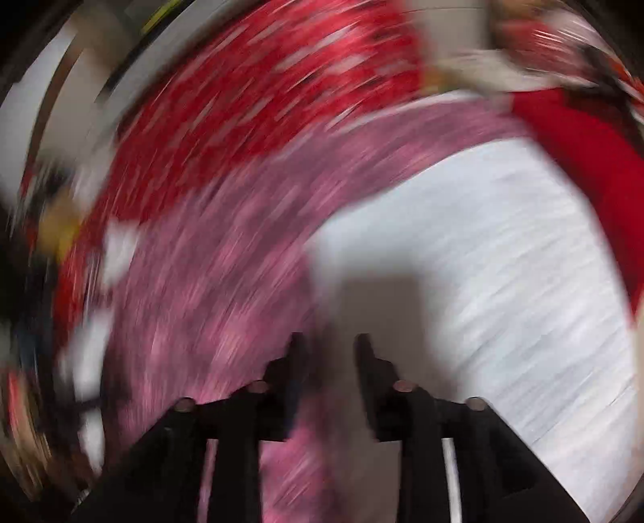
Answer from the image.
Q: Give me the depth of the point at column 339, row 181. I need it in centimetres.
A: Around 25.2 centimetres.
Q: Which one is closer to the lens, the white cloth at column 503, row 281 or the flowered shirt at column 209, row 281, in this image?
A: The white cloth.
Q: Check which of the red blanket at column 261, row 100 and the point at column 503, row 374 is farther from the camera.
A: The red blanket at column 261, row 100.
